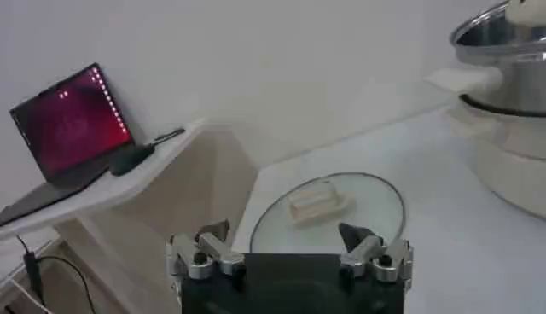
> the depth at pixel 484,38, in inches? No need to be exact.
16
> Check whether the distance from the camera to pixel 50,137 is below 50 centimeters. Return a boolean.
False
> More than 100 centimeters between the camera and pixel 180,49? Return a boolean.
False
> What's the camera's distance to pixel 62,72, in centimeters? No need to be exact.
85
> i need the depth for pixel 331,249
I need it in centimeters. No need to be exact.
45
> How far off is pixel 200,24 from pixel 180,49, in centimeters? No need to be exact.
9
